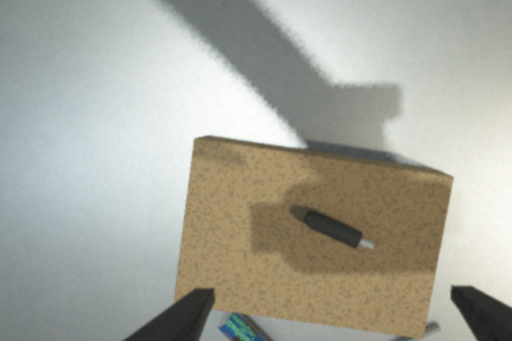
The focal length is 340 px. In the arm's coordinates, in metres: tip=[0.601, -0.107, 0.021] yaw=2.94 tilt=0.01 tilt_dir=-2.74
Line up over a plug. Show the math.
Plug: at (336, 230)
Going straight down, the gripper lands at: (321, 225)
Offset right in the picture ~ 0.011 m
Offset up in the picture ~ -0.004 m
Picture right, in the arm's axes = (cos(yaw), sin(yaw)) = (cos(2.94), sin(2.94)) = (-0.980, 0.200)
Picture up, in the arm's axes = (-sin(yaw), cos(yaw)) = (-0.200, -0.980)
Move = offset right * picture right + offset up * picture up = 0.011 * (-0.980, 0.200) + (-0.004) * (-0.200, -0.980) = (-0.010, 0.006) m
Target = tip + move = (0.601, -0.107) + (-0.010, 0.006) = (0.591, -0.101) m
Length of the move = sqrt((-0.010)**2 + 0.006**2) = 0.012 m
Lined up before moving (within 0.02 m)? 0.012 < 0.02, so yes
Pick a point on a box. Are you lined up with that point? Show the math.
Box: at (299, 262)
Going straight down, the gripper lands at: (321, 225)
Offset right in the picture ~ -0.014 m
Offset up in the picture ~ -0.031 m
Picture right, in the arm's axes = (cos(yaw), sin(yaw)) = (cos(2.94), sin(2.94)) = (-0.980, 0.200)
Picture up, in the arm's axes = (-sin(yaw), cos(yaw)) = (-0.200, -0.980)
Move = offset right * picture right + offset up * picture up = -0.014 * (-0.980, 0.200) + (-0.031) * (-0.200, -0.980) = (0.020, 0.028) m
Target = tip + move = (0.601, -0.107) + (0.020, 0.028) = (0.621, -0.079) m
Length of the move = sqrt(0.020**2 + 0.028**2) = 0.034 m
Lined up (within 0.02 m)? 0.034 >= 0.02, so no
